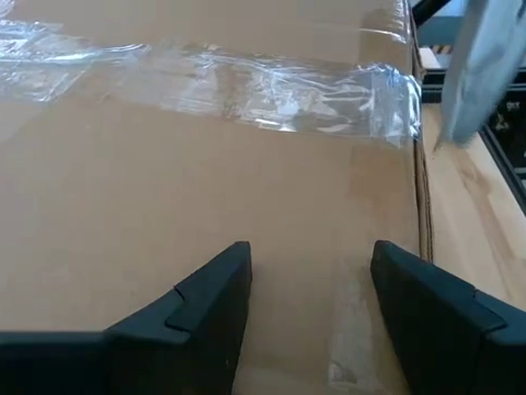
<question>I need to center on the tape at <202, 76>. Shift left or right? Answer in a sentence.</question>
<answer>With respect to the fingers, the tape at <202, 76> is located on the left.</answer>
<question>State whether the box at <147, 198> appears left or right of the gripper. Answer in a sentence.</question>
<answer>To bring the tool in line with the box at <147, 198>, nudge it left.</answer>
<question>How far forward until the jaws are level with the box at <147, 198>? Answer in a sentence.</question>
<answer>In the pointing direction, the distance still to close between the jaws and the box at <147, 198> is 2.8cm.</answer>
